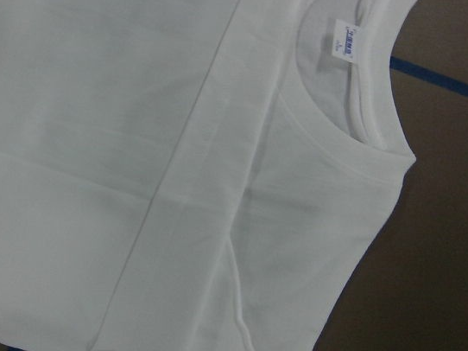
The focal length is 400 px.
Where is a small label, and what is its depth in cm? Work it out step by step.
Position in the image: (346, 33)
Opposite edges: (343, 59), (348, 23)
Span in pixels = sqrt((348 - 343)**2 + (59 - 23)**2) = 36 px
Actual span ~ 3.0 cm
Distance from the camera = focal length * actual span / span in pixels = 400 * 3.0 / 36 = 33.3 cm
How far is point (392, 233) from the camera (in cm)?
28.7
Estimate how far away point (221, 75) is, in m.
0.305
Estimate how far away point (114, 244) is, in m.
0.280
